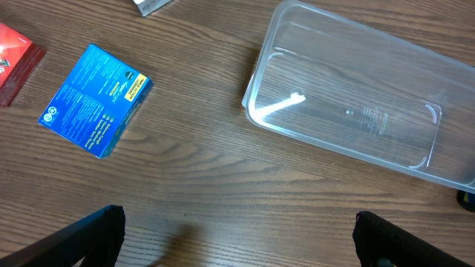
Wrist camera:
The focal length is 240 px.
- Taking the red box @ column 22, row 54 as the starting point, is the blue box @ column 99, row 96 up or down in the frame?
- down
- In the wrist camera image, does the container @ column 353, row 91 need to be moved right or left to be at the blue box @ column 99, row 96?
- left
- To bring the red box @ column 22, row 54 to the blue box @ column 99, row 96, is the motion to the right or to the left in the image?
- right
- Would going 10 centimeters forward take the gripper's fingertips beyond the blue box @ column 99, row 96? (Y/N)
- N
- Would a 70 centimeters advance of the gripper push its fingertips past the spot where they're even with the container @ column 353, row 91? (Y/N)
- Y
